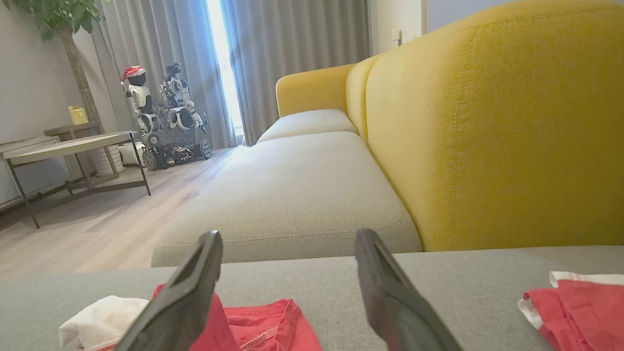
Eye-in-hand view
Work out which of pixel x=343, y=315 and pixel x=230, y=116 is closer to the camera.
pixel x=343, y=315

What's the camera depth reading for pixel x=231, y=299? Roughly is fine.
about 37 cm

Pixel x=115, y=57 from pixel x=275, y=177, distance? Roughly is fine.
about 361 cm

distance camera pixel x=225, y=33
Roughly is fine.
about 355 cm

